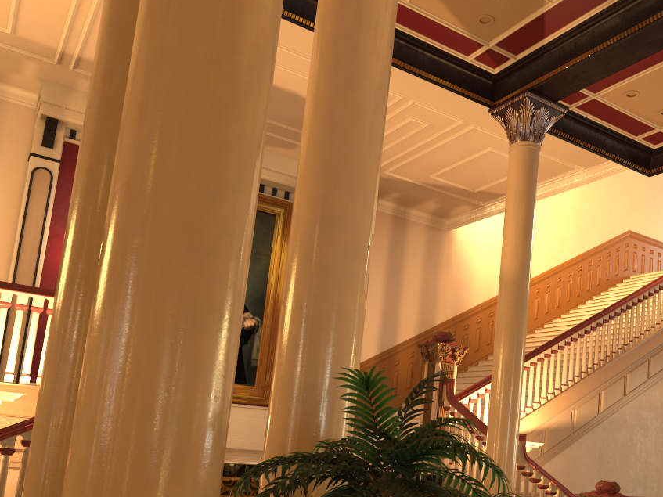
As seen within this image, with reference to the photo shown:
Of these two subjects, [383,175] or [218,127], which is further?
[383,175]

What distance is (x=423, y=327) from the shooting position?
513 inches

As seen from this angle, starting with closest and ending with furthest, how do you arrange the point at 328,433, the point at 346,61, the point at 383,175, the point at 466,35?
the point at 328,433 < the point at 346,61 < the point at 466,35 < the point at 383,175

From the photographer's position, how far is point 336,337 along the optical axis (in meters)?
2.65

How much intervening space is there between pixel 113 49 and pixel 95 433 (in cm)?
151

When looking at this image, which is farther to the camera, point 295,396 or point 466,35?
point 466,35

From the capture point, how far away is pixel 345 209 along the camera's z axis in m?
2.78

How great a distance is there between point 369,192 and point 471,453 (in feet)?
4.80

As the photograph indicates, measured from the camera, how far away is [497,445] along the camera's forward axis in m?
7.02

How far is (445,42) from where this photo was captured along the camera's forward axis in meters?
7.74

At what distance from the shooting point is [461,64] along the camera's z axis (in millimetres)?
8009

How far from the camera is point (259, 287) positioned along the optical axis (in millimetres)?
11313

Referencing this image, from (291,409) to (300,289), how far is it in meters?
0.47

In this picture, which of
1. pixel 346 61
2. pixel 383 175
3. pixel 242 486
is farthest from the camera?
pixel 383 175

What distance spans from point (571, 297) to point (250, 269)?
7.80 meters

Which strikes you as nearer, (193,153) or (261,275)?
(193,153)

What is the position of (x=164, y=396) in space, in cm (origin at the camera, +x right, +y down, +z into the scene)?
(-36, 32, 149)

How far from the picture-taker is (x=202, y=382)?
153 centimetres

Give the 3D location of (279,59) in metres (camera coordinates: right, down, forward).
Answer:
(-0.65, -2.25, 8.75)

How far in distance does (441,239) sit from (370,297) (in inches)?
81.4

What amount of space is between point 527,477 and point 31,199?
24.9 ft

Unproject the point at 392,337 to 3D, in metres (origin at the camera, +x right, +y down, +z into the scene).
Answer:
(1.17, 1.67, 12.66)

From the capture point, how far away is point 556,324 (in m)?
14.2
